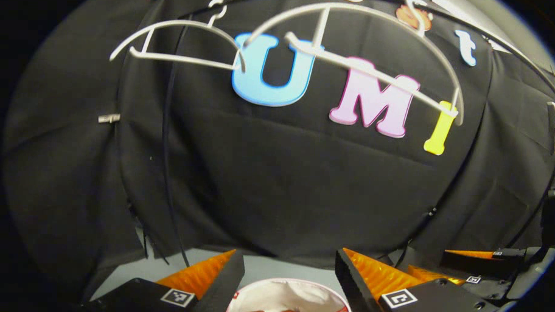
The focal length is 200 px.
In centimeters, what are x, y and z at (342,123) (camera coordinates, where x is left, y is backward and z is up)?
(-24.0, -68.0, 13.7)

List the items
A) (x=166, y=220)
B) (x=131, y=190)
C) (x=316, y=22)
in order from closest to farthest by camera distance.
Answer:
(x=316, y=22) < (x=131, y=190) < (x=166, y=220)

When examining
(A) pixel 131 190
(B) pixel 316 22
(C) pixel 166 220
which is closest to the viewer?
(B) pixel 316 22

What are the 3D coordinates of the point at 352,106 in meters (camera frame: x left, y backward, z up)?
(-0.272, -0.654, 0.208)

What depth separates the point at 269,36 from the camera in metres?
0.577

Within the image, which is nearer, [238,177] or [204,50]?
[204,50]

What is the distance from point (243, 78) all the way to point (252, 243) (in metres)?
0.971

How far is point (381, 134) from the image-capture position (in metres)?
0.689

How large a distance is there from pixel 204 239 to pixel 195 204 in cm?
36.2

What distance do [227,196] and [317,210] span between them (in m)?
0.425

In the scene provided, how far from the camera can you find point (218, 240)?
1.064m

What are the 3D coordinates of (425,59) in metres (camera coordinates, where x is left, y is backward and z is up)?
(-0.635, -0.565, 0.497)

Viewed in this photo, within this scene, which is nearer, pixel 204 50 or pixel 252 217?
pixel 204 50

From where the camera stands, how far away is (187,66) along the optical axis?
24.06 inches

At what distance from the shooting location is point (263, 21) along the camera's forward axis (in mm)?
571

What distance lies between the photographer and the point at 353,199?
32.29 inches

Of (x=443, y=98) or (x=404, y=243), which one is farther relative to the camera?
(x=404, y=243)

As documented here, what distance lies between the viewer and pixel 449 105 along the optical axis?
0.621m

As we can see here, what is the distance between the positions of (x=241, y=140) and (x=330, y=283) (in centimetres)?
110.0

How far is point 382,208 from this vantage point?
84.6 cm

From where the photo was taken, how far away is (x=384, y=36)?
1.821 ft

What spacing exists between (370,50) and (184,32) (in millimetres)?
643

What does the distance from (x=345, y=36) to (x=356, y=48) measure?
69mm
